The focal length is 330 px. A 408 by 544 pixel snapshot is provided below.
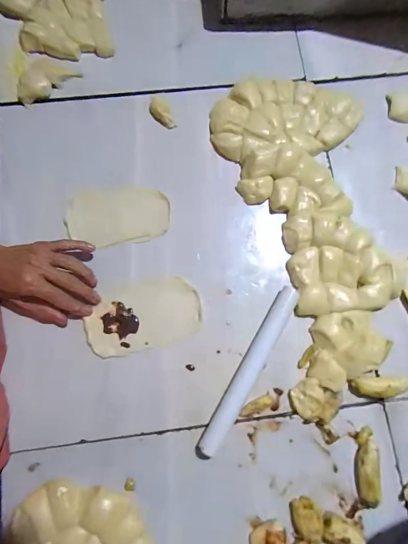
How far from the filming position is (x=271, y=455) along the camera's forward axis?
423 mm

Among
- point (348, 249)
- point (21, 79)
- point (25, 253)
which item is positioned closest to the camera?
point (25, 253)

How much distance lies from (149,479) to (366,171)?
0.540 m

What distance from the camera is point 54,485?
1.323 feet

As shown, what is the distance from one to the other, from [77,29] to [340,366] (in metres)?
0.639

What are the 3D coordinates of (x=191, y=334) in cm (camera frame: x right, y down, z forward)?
(-1.7, 8.5, 45.3)

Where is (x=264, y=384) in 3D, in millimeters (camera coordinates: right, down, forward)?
(80, 150, 440)

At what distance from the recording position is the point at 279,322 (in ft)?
1.481

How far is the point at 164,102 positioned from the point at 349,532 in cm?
61.7

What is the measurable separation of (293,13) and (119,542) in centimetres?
81.7

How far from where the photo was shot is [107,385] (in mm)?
437

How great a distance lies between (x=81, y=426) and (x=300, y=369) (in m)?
0.294

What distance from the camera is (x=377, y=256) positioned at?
1.523 feet

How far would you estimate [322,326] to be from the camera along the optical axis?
0.443 meters

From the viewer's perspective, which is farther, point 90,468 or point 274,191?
point 274,191

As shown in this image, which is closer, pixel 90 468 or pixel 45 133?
pixel 90 468

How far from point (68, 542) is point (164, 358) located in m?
0.232

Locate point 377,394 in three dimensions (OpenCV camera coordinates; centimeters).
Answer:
(22.6, 15.9, 43.3)

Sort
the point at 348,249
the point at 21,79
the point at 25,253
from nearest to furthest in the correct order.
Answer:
1. the point at 25,253
2. the point at 348,249
3. the point at 21,79

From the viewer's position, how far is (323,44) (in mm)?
578

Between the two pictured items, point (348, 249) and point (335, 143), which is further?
point (335, 143)

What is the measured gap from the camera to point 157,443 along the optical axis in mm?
429

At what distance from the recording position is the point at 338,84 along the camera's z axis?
54.9 cm
